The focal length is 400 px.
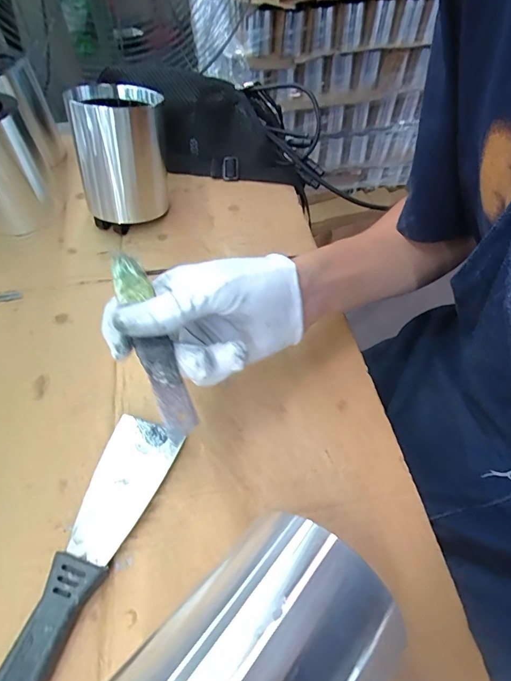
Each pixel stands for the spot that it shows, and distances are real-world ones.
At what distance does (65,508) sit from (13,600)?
0.053 meters

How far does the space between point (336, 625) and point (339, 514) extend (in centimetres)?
9.4

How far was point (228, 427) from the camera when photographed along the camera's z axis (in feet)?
0.964

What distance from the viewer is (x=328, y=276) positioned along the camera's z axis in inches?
11.40

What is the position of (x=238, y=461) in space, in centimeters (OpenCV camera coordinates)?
(-1.2, 8.5, 27.8)

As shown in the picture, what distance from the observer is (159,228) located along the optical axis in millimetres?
437

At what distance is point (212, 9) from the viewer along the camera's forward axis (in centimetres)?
148.7

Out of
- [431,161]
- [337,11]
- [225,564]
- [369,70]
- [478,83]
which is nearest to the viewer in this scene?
[225,564]

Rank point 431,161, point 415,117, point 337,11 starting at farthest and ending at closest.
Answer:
point 415,117 → point 337,11 → point 431,161

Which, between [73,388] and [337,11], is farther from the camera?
[337,11]

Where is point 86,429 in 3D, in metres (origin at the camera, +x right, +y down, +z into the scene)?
(-0.125, 0.066, 0.296)

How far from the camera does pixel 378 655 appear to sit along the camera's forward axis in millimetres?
160

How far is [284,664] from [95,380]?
24.1 cm

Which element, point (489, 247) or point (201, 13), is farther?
point (201, 13)

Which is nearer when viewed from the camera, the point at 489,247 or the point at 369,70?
the point at 489,247

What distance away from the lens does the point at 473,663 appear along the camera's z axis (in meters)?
0.218

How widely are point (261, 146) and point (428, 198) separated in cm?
25.8

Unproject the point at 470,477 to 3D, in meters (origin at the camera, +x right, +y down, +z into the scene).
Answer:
(0.172, 0.110, 0.318)

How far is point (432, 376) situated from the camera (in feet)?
1.302

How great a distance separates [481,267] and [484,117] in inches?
3.67

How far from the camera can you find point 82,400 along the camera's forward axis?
1.024ft

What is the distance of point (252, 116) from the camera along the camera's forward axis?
18.85 inches

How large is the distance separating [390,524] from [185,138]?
477 millimetres
